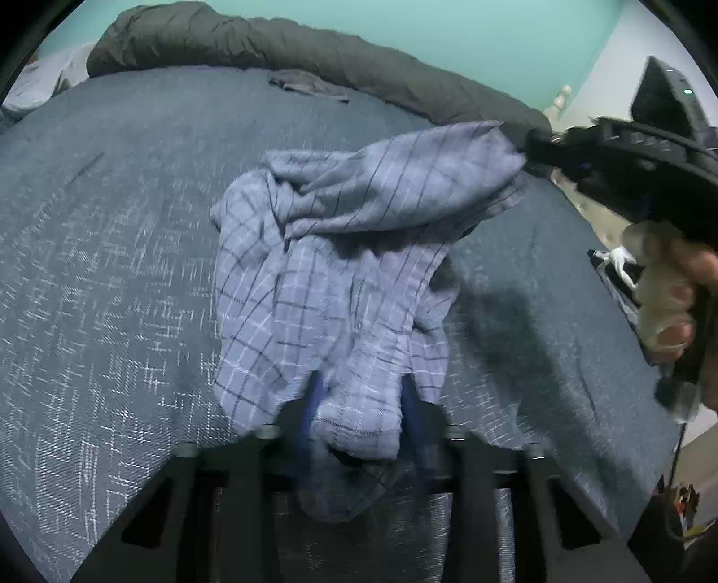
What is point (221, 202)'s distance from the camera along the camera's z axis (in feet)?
0.56

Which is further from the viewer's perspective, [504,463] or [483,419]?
[483,419]

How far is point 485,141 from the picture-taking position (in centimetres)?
13.8

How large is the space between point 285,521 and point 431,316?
14.3cm

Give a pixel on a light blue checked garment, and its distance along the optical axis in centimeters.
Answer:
(341, 278), 15.7 centimeters

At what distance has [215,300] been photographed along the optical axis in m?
0.14

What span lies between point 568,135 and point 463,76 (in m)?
1.01

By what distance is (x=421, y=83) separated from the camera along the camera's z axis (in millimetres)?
643

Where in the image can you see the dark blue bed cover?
[112, 247]

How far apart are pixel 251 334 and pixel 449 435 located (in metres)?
0.10

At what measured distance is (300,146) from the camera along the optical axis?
285 mm

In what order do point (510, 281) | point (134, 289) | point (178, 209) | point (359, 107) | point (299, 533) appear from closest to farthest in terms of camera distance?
point (299, 533) < point (134, 289) < point (178, 209) < point (510, 281) < point (359, 107)

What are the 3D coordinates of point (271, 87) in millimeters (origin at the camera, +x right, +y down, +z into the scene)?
(-187, -453, 426)

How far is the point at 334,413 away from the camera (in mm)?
104

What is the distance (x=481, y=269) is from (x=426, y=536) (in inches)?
9.62

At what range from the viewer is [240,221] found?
15.7 cm

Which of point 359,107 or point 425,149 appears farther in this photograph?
point 359,107

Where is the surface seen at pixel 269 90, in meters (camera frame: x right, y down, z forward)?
(-0.181, -0.427, 0.410)

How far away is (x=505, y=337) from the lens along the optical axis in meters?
0.22
